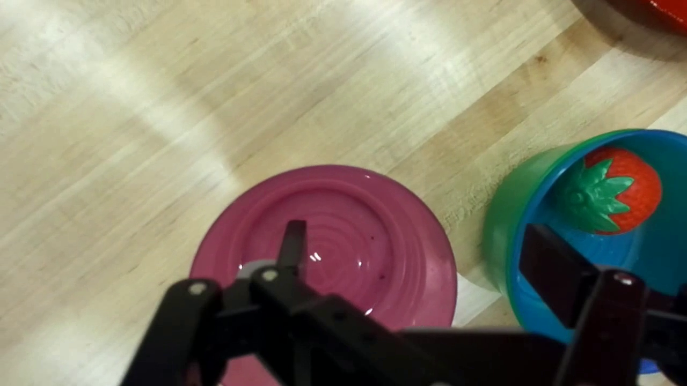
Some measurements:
From the camera, how far is the green-and-blue bowl at 502,214?
19.5 centimetres.

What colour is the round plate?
Dark pink

Is the point at 523,206 located more distant from the camera compared to the point at 641,67?
No.

Please verify whether the lens is less than 13 centimetres from the toy strawberry at 636,185.
No.

How far away does the pink bowl at 343,206 sit from the point where this was shot?
19.9 centimetres.

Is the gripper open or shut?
The gripper is open.

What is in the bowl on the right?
A toy strawberry is in the bowl.

